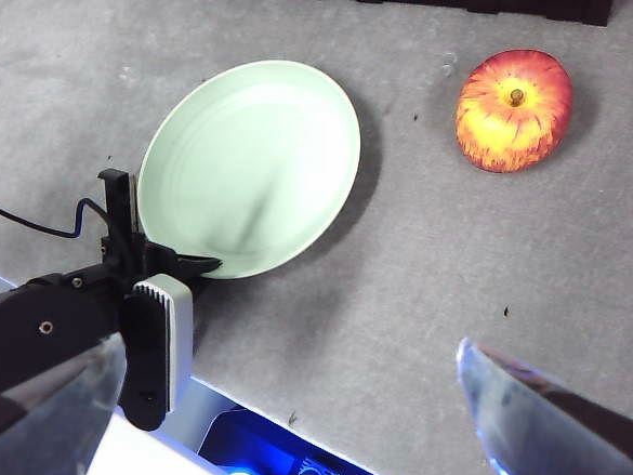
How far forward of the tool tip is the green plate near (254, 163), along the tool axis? Approximately 31.4cm.
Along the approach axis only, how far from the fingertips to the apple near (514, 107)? Approximately 19.4cm.
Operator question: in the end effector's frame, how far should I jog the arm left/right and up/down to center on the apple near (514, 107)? Right: 13.3cm, then up: 5.0cm.
